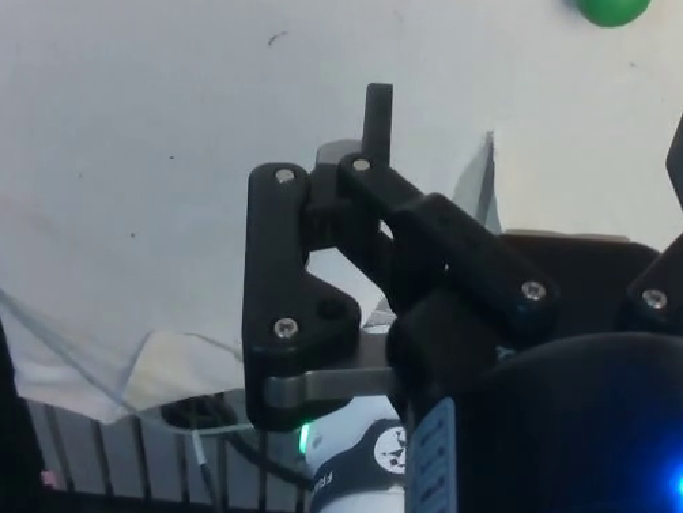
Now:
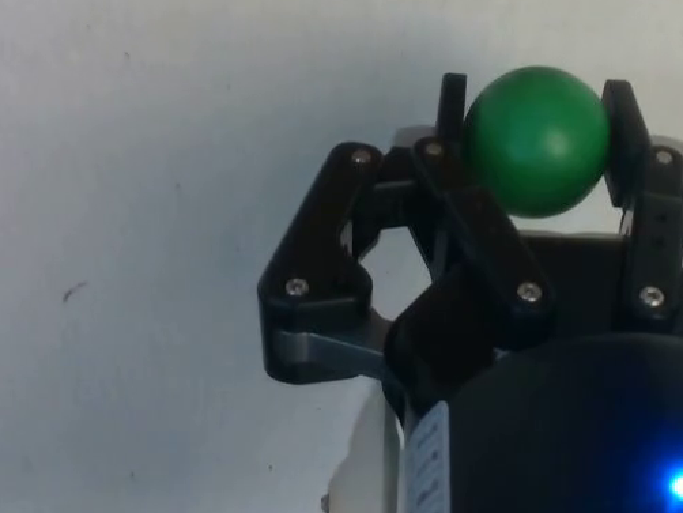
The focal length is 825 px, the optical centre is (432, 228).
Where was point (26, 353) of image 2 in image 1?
[232, 81]
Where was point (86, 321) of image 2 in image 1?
[280, 63]
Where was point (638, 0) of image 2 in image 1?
out of view
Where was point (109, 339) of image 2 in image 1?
[294, 80]
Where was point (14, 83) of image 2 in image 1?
out of view
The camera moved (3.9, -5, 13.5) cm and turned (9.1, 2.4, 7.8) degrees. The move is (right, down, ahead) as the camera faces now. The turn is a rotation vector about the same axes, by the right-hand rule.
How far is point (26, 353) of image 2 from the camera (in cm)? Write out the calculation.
Same point in image 1: (232, 81)
Lens distortion: small
Corrected for the turn = (232, 81) rotated by (-9.1, -2.4, -7.8) degrees = (189, 243)
Disparity in x = 189 - 26 = 163 px
Pixels from centre = 189 - 432 = -243 px
Depth = (focal length * move right - pixels from centre * move ahead) / disparity = (825 * 3.9 - (-243) * 13.5) / 163 = (3217.5 - (-3280.5)) / 163 = 6498 / 163 = 39.9 cm
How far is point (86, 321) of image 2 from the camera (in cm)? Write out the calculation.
Same point in image 1: (280, 63)
Lens distortion: small
Corrected for the turn = (280, 63) rotated by (-9.1, -2.4, -7.8) degrees = (235, 219)
Disparity in x = 235 - 86 = 149 px
Pixels from centre = 235 - 432 = -197 px
Depth = (focal length * move right - pixels from centre * move ahead) / disparity = (825 * 3.9 - (-197) * 13.5) / 149 = (3217.5 - (-2659.5)) / 149 = 5877 / 149 = 39.4 cm
